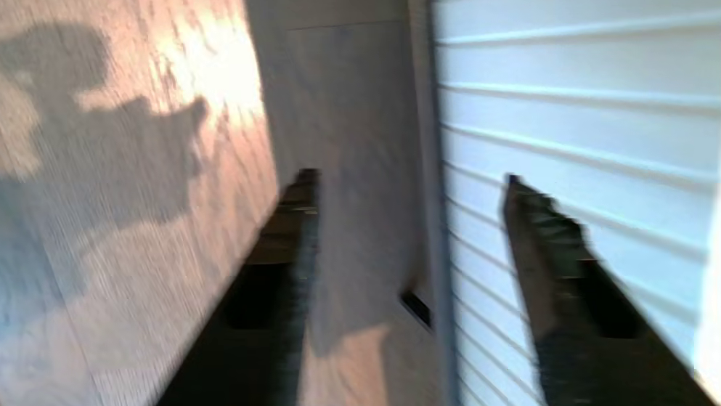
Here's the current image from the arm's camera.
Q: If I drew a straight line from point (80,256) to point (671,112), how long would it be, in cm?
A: 47.8 cm
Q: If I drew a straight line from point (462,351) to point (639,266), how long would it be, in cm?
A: 22.9 cm
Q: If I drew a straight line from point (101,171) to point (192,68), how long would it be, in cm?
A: 12.6 cm
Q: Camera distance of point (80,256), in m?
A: 0.444 m
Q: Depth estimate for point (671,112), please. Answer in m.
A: 0.196 m
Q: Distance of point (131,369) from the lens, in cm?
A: 49.0 cm
